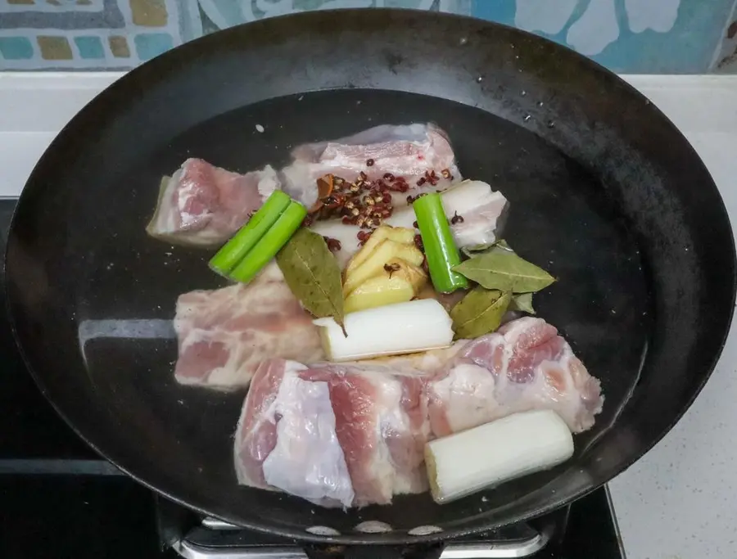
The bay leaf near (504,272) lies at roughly 18.9 inches from the camera.
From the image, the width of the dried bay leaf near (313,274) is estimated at 1.0 inches.
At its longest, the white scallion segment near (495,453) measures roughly 2.4 inches.
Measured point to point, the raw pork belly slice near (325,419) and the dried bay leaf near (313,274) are 3.1 inches apart.
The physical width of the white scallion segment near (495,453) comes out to 1.0 inches.
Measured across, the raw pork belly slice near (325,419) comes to 3.0 inches.
